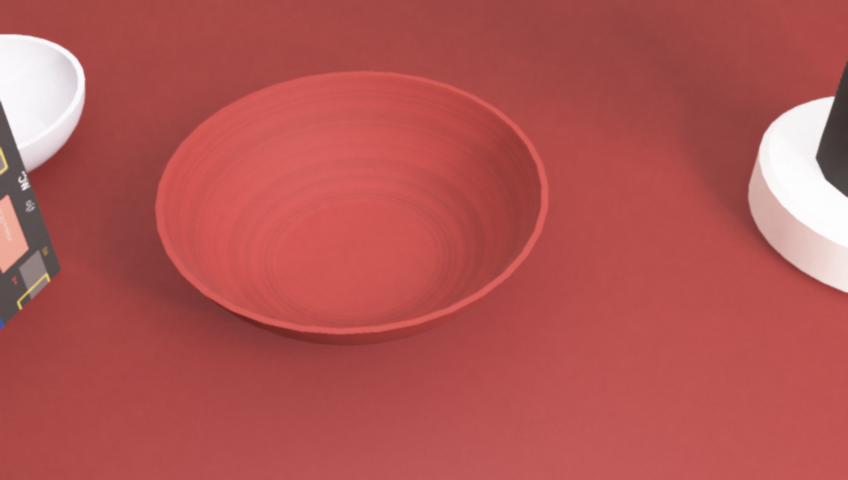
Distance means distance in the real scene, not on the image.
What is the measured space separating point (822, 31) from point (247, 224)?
0.399 m

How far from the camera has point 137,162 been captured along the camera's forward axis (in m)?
0.586

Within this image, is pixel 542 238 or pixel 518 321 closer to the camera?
pixel 518 321

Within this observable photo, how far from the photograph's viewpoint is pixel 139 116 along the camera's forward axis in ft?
2.020

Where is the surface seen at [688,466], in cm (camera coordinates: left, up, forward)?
(-11.2, -9.6, 44.2)

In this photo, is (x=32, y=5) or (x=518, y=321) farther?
(x=32, y=5)

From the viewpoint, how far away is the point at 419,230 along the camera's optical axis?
0.540m

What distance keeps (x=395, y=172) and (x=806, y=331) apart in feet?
0.730

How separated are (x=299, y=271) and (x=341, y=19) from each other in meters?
0.235

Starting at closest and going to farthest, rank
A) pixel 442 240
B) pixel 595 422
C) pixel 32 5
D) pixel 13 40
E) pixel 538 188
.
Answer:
pixel 595 422
pixel 538 188
pixel 442 240
pixel 13 40
pixel 32 5

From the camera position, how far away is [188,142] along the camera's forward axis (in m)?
0.516

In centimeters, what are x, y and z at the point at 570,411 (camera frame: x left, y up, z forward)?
(-6.5, -7.6, 46.3)

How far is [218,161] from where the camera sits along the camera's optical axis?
20.89 inches

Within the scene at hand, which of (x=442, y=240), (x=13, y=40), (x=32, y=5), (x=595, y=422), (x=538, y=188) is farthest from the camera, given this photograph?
(x=32, y=5)

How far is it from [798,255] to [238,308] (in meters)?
0.276

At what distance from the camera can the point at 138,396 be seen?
0.469 metres

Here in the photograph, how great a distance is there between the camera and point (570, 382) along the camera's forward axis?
0.474m

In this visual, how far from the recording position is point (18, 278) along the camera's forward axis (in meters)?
0.497

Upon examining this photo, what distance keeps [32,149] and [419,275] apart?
21.2 cm

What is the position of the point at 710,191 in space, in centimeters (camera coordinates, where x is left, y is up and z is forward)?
(-15.6, 2.6, 56.7)

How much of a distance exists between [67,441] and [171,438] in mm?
45

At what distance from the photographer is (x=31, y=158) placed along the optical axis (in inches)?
21.47
